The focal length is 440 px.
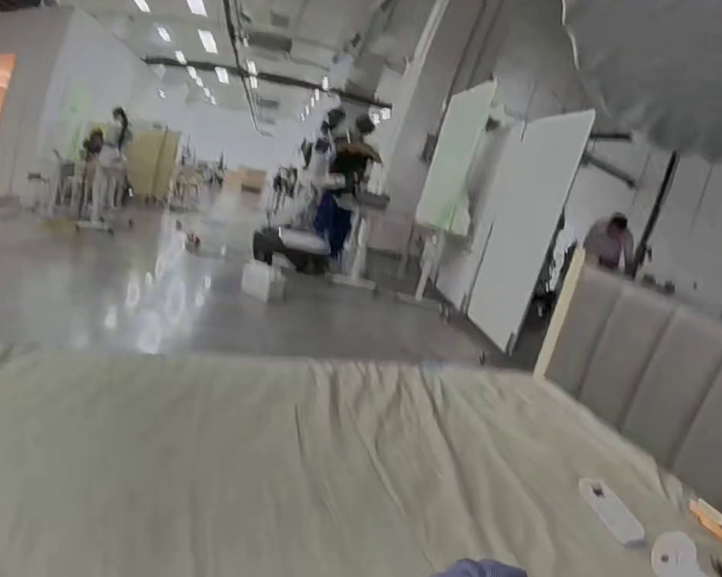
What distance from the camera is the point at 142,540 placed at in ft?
1.287

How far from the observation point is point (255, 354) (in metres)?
2.196

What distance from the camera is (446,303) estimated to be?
4.072 m

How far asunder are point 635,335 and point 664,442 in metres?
0.254

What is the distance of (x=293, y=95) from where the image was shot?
6.877 m

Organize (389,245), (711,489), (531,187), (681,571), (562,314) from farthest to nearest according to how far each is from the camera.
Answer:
(389,245) > (531,187) > (562,314) > (711,489) > (681,571)

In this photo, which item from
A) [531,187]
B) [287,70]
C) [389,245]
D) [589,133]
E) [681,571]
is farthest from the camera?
[287,70]

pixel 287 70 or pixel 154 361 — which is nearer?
pixel 154 361

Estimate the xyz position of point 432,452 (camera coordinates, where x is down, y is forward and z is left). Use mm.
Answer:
(261, 664, -109)

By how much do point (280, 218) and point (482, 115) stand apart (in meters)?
1.996

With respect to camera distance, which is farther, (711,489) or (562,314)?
(562,314)

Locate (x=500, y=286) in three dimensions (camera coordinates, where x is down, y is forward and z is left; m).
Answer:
(-0.036, 3.136, -1.008)

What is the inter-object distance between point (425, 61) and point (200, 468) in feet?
19.931

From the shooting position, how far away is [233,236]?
511.5 cm

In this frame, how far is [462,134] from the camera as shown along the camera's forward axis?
13.375 ft

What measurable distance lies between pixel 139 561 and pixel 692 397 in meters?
0.943

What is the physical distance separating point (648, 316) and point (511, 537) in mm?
627

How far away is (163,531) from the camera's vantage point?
0.411 m

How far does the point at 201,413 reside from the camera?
0.670 m

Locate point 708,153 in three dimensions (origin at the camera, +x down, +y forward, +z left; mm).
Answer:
(-458, 968, -924)

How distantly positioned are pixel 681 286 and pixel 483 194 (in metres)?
5.914

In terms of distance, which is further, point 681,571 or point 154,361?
point 154,361

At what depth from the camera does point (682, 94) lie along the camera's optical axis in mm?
925
